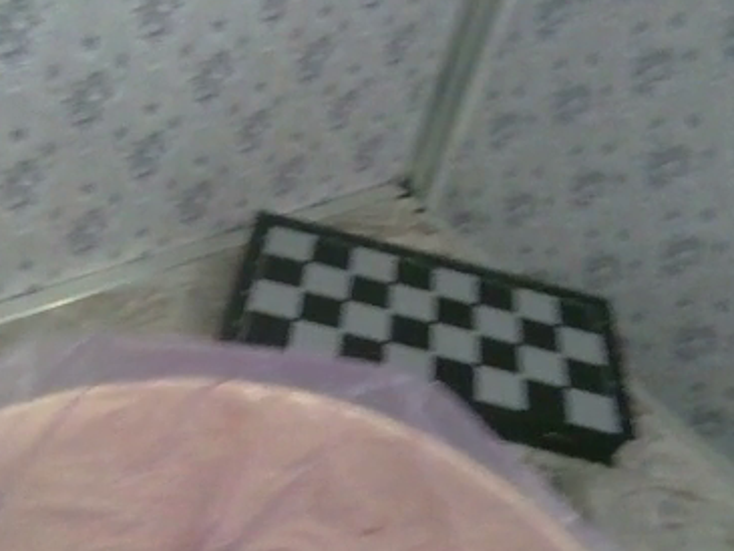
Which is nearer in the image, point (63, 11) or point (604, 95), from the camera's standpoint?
point (63, 11)

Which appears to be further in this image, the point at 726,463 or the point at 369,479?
the point at 726,463

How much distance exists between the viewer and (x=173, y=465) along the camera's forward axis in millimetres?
267

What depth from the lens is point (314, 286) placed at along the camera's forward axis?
70.2cm

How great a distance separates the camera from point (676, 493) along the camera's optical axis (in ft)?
2.238

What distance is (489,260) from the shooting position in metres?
0.957

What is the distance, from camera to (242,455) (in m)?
0.269

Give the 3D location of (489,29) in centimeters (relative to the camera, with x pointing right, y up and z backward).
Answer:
(12.4, 25.3, -86.3)

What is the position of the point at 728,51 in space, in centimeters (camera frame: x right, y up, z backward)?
(30.1, 18.6, -71.4)

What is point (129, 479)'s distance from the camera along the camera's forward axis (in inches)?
10.31

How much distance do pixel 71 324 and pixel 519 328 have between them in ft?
1.300

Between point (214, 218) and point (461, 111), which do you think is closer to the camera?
point (214, 218)

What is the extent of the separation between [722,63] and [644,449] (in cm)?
33.7

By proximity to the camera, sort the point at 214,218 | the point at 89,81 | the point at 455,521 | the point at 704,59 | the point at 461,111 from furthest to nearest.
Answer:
the point at 461,111
the point at 214,218
the point at 704,59
the point at 89,81
the point at 455,521

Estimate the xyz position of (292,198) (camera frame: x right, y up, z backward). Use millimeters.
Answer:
(-82, 83, -867)

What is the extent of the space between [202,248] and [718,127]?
481 mm

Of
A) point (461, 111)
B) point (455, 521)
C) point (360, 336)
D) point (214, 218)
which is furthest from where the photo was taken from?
point (461, 111)

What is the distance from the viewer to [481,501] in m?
0.249

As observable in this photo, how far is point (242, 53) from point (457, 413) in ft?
1.681

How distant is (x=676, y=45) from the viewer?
2.440 ft

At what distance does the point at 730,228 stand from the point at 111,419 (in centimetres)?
65.7

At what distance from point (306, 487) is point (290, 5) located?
52.5cm

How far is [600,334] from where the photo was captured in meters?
0.753
